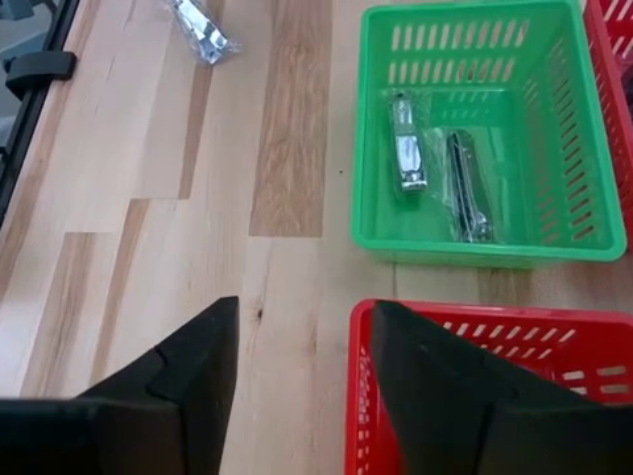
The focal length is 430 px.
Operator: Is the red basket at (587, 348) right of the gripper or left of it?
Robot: right
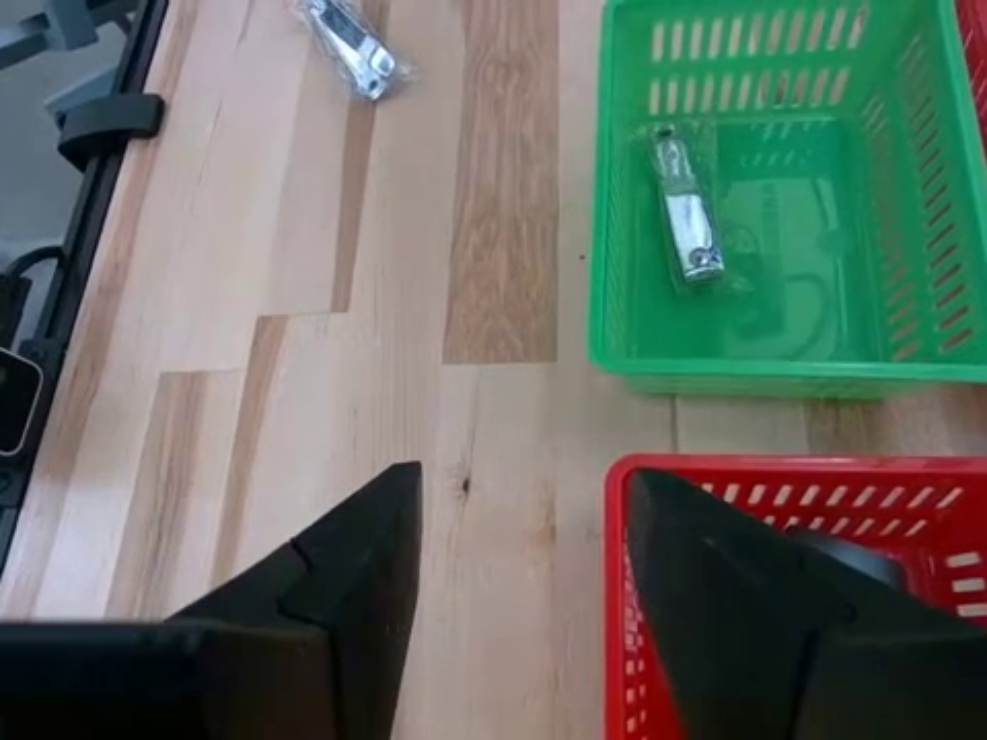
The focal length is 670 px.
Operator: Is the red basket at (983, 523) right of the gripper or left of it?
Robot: right
